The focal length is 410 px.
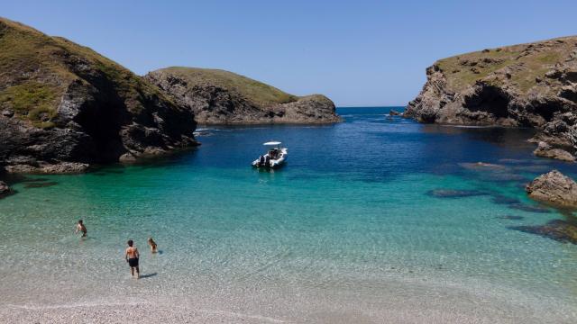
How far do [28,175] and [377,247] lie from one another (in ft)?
149

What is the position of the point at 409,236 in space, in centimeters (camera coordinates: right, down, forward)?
(865, 531, 2952)

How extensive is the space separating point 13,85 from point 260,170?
39.2m

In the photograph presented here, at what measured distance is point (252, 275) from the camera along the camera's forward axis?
75.0 feet

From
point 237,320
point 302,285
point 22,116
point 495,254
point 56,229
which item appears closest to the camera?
point 237,320

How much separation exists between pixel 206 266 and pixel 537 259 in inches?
778

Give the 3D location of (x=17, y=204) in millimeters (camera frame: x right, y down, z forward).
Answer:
(-24351, 3849, 37188)

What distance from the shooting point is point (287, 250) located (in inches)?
1053

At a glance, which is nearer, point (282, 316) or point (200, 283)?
point (282, 316)

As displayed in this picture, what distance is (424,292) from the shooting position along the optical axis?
68.4ft

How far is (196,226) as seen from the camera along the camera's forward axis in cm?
3192

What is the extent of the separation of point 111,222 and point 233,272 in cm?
1449

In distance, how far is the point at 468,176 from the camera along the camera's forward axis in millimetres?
52688

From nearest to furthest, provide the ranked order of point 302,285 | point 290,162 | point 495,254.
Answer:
point 302,285
point 495,254
point 290,162

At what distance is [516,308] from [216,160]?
180 feet

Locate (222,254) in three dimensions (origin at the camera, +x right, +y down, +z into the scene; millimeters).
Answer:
(-4172, 5818, 26047)

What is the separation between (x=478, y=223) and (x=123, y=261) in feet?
85.1

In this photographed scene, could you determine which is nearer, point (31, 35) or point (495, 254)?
point (495, 254)

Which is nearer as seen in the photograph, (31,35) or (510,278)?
(510,278)

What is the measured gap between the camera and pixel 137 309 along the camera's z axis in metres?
19.1

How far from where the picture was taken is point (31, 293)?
805 inches

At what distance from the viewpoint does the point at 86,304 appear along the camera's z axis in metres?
19.5

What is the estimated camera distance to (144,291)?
2105 cm
